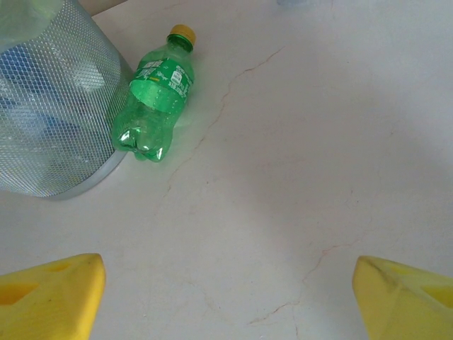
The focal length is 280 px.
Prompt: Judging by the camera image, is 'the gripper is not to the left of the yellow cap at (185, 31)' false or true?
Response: true

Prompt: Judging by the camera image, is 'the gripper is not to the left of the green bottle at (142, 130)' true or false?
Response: true

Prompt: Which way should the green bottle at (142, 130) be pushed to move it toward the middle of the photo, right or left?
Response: right

